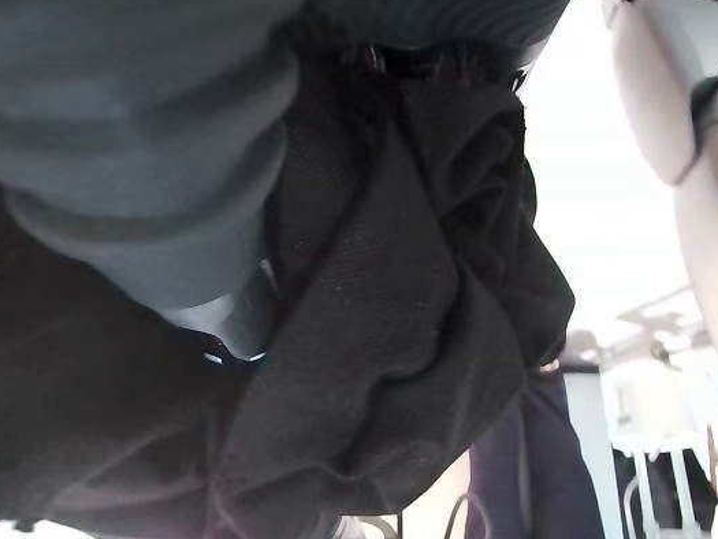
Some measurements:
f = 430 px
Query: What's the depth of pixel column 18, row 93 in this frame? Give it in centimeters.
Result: 3.4 cm
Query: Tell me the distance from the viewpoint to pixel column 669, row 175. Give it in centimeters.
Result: 11.7 cm
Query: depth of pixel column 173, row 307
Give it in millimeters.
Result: 60 mm
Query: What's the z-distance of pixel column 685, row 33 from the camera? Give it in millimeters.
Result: 96 mm
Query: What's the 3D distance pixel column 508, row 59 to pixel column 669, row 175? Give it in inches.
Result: 2.1 in
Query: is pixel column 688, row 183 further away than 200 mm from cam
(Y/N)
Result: N
